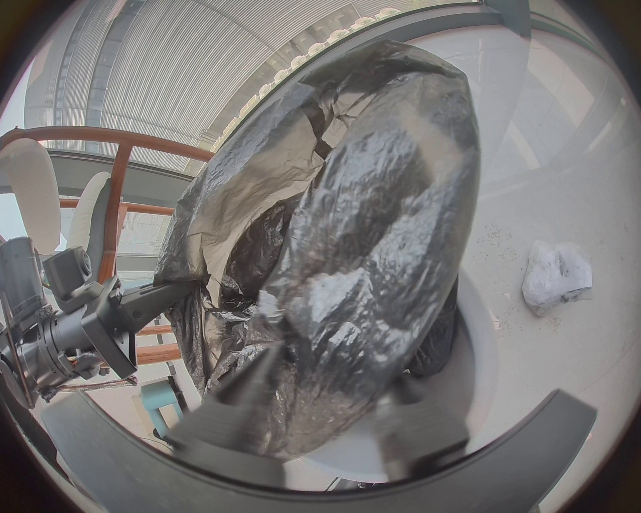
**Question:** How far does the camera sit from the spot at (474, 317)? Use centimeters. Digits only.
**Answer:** 21.1

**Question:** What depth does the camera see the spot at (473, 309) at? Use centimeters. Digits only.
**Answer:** 21.4

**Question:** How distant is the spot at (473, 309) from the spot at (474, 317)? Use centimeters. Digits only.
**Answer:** 1.3

